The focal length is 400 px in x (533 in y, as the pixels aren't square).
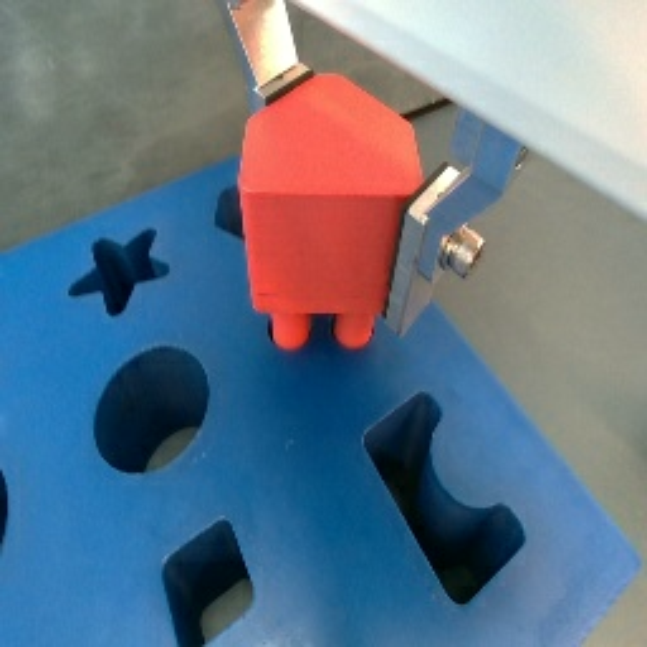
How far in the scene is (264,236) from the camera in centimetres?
11.8

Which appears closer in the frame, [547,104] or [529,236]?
[547,104]

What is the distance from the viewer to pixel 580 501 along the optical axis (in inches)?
5.07

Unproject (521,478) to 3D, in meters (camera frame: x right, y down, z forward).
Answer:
(0.070, 0.039, 0.133)

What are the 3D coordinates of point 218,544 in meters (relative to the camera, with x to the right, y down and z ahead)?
(-0.034, 0.057, 0.137)

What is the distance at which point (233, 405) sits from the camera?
15.0 centimetres

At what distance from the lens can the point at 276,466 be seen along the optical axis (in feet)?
0.450

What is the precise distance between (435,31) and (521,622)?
0.384 feet

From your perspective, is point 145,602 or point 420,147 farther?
point 420,147

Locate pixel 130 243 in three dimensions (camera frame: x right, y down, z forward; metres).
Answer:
(-0.094, -0.031, 0.199)

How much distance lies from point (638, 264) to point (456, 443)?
208 millimetres

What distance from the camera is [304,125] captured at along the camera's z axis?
122mm

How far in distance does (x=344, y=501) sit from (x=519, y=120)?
0.098 metres

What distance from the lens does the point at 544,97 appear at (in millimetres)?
63

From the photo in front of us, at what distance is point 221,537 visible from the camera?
135 mm

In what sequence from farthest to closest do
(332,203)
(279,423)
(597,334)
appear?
(597,334), (279,423), (332,203)

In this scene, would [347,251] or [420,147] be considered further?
[420,147]

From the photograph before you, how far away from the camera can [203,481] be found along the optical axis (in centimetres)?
13.5

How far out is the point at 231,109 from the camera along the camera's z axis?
0.296m

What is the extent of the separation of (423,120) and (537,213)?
12.3 centimetres

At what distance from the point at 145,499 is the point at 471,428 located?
11.5 cm

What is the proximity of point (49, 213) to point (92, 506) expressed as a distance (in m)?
0.187

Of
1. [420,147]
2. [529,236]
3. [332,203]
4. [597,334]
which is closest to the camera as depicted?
[332,203]
